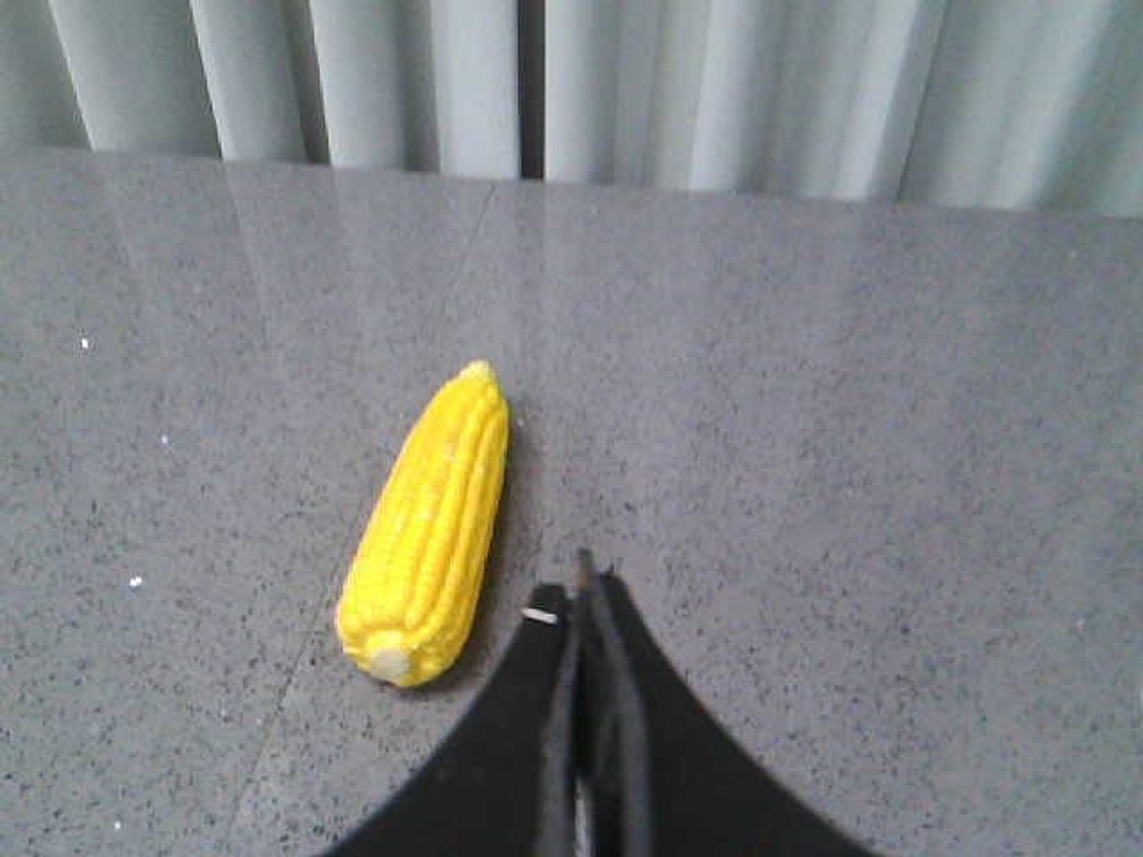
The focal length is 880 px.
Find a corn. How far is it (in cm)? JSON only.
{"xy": [415, 579], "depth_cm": 31.2}
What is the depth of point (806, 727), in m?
0.324
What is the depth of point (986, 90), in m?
0.643
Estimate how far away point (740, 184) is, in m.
0.704
